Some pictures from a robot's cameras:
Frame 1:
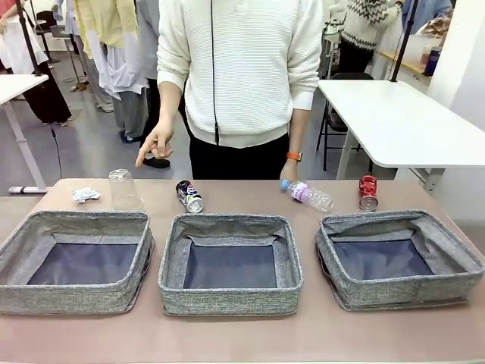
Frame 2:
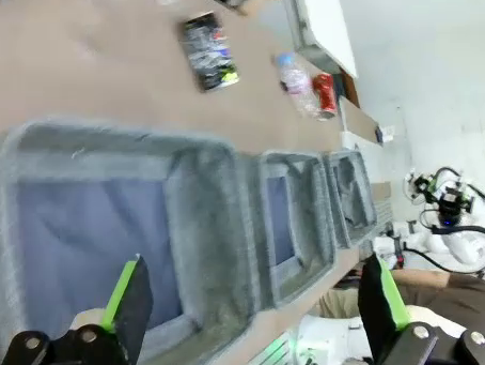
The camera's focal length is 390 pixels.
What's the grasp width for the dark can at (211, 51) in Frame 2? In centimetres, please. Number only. 6.4
